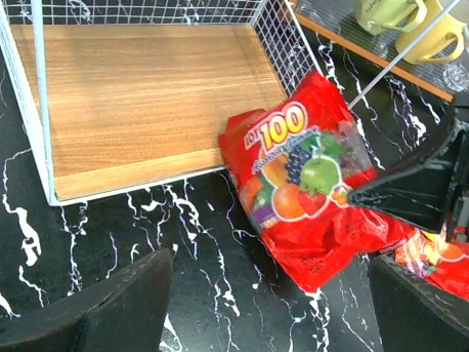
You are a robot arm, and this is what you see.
In a selfie-style mirrored version of this photo, is the bottom shelf board near [143, 96] on the left side?
no

Pushing the bottom shelf board near [143, 96] from its right side in the image, would it travel toward the edge or the middle of the photo?
the edge

